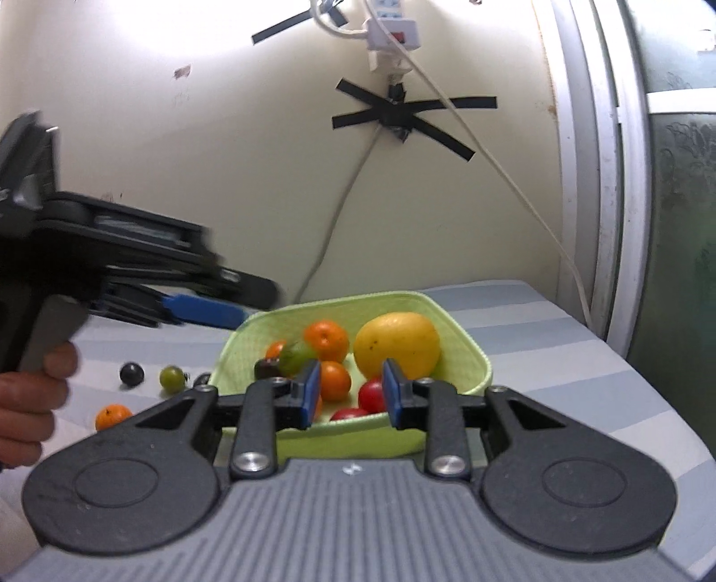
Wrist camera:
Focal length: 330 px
<question>How far does the spot at pixel (258,318) sit from the spot at pixel (496,34) in m? A rough figure will do. Use a full sentence.</question>
<answer>The Euclidean distance from the spot at pixel (496,34) to the spot at pixel (258,318) measures 0.51 m.</answer>
<question>Range to the spot at pixel (258,318) in m? A rough figure will do. Use a full sentence.</question>
<answer>The distance between the lens and the spot at pixel (258,318) is 0.30 m.</answer>
<question>For this image, determine the depth of the spot at pixel (572,101). I need it in m. A rough figure will do. Use a full sentence.</question>
<answer>The spot at pixel (572,101) appears at a camera distance of 0.34 m.</answer>
<question>The spot at pixel (303,188) is how far from the camera in m? A rough figure will do. Use a full sentence.</question>
<answer>The spot at pixel (303,188) is at a depth of 0.46 m.</answer>
